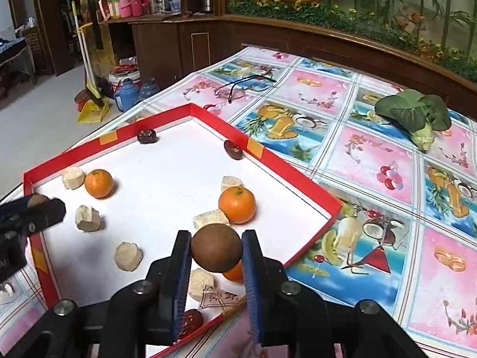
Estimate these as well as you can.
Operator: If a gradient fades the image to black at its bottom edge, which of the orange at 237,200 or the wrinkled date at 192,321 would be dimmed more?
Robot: The wrinkled date.
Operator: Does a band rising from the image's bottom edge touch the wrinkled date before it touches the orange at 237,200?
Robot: Yes.
